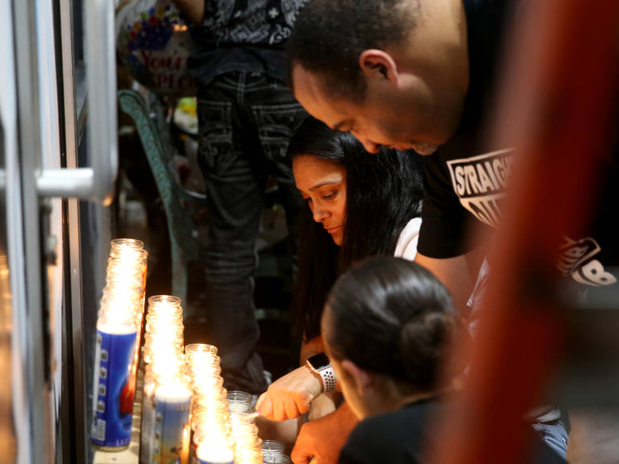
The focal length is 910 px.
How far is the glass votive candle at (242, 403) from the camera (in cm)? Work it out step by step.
Edge pixels: (227, 401), (254, 401)
Physical span ≈ 7.3 cm
Span in pixels = 254 - 227 = 27 px
Depth = focal length × physical span / span in pixels = 910 × 7.3 / 27 = 246.0 cm
